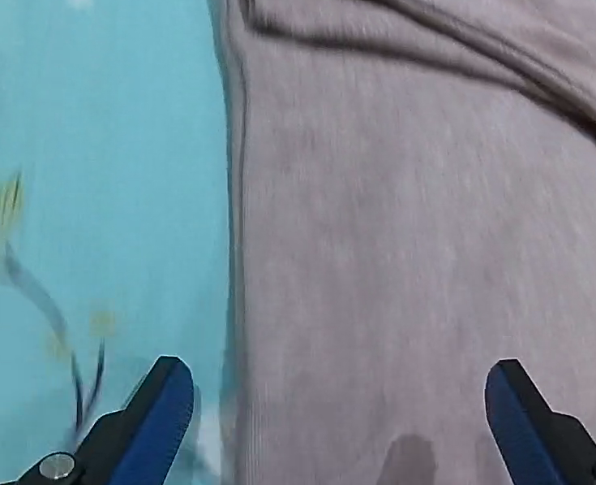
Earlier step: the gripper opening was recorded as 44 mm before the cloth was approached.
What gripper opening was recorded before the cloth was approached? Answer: 44 mm
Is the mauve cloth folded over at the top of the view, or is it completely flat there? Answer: Folded over
What is the direct line distance between the spot at pixel (x=476, y=205) and the mauve sweater at (x=455, y=208)? Answer: 1.4 centimetres
The mauve sweater at (x=455, y=208) vs the spot at pixel (x=455, y=456): is the first one nearer the camera? Answer: No
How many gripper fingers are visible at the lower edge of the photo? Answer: Two
Say the depth of the spot at pixel (x=278, y=270). Answer: 13.7 centimetres
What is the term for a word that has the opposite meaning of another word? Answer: Antonym
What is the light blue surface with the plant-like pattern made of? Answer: Fabric
